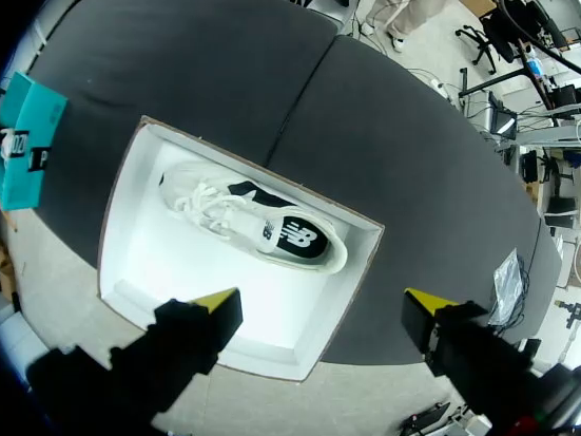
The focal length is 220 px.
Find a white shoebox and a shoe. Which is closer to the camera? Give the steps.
White shoebox: at (157, 259), depth ≈ 30.9 cm
Shoe: at (217, 198), depth ≈ 25.9 cm
Compare the depths: 25.9 < 30.9
Closer to the camera: shoe
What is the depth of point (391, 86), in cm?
40.7
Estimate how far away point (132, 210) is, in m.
0.27
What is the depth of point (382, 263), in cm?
42.9
